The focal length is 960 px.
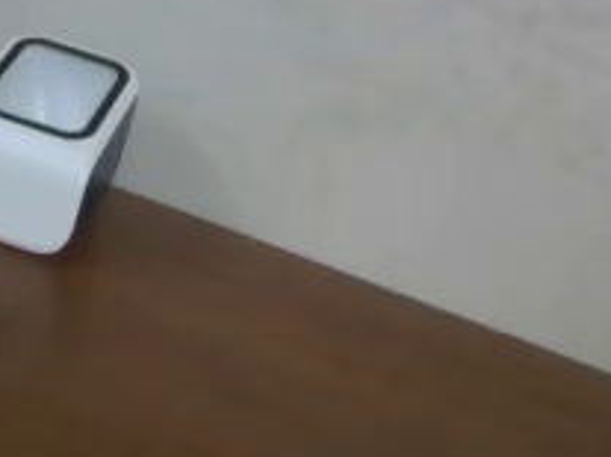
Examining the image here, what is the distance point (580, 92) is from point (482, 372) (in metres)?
0.171

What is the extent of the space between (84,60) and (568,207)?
307 millimetres

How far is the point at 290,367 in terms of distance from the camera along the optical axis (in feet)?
1.685

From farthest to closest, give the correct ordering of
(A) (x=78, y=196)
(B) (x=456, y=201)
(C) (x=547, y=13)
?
(B) (x=456, y=201)
(C) (x=547, y=13)
(A) (x=78, y=196)

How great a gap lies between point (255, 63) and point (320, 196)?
0.312 ft

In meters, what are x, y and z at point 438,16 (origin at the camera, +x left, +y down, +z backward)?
(-0.074, -0.123, -0.586)

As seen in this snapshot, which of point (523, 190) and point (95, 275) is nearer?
point (95, 275)

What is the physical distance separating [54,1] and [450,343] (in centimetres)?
33.6

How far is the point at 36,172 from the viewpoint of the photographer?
1.681ft

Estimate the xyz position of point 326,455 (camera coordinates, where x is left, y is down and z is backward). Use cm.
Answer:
(-0.8, 10.7, -45.0)

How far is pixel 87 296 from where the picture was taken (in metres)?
0.511

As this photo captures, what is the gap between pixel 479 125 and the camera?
0.604m

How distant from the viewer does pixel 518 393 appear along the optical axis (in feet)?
1.878

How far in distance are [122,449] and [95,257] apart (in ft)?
0.584

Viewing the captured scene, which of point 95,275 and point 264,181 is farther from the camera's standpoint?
point 264,181

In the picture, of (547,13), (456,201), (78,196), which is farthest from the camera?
(456,201)

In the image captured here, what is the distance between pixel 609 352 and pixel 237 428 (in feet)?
0.965

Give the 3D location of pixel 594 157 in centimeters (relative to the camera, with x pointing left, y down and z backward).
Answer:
(-16.6, -4.0, -59.8)

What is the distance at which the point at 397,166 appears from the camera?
24.47 inches

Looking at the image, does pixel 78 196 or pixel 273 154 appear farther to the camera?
pixel 273 154

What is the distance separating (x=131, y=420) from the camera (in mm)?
424

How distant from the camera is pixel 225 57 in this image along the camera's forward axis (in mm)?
617

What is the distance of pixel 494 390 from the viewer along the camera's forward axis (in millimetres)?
566
